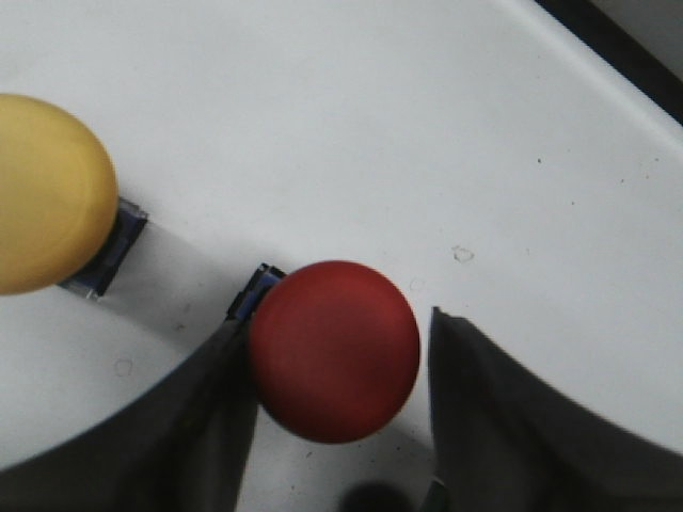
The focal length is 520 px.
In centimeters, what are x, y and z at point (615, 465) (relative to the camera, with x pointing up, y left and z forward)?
(-2.8, -3.3, 6.4)

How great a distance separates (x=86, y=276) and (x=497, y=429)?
0.115 m

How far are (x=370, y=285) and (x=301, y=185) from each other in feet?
0.276

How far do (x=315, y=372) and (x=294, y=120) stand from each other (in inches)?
4.40

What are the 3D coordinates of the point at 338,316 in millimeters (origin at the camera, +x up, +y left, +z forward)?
(-18, 1, 113)

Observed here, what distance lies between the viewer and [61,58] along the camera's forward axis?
174 millimetres

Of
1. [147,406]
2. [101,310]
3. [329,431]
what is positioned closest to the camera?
[147,406]

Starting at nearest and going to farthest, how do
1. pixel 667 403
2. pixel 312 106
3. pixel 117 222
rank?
pixel 117 222
pixel 312 106
pixel 667 403

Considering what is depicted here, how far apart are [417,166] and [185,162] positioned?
8.8cm

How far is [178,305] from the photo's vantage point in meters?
0.174

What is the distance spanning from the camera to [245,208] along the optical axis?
185 millimetres

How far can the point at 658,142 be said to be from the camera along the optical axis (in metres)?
0.247

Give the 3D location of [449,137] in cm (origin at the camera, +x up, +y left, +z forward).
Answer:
(3.9, -4.4, 21.3)

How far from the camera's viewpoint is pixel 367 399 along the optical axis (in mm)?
112

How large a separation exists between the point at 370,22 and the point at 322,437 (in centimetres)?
16.2

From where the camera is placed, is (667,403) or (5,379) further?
(667,403)

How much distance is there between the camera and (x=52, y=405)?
0.524 ft

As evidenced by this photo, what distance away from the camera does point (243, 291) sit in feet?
0.554

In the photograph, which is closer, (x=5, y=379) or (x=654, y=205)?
(x=5, y=379)

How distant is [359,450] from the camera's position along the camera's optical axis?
18.4cm

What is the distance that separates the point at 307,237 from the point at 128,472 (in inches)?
5.13

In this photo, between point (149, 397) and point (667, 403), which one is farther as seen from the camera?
point (667, 403)

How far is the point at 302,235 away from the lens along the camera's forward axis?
0.622ft
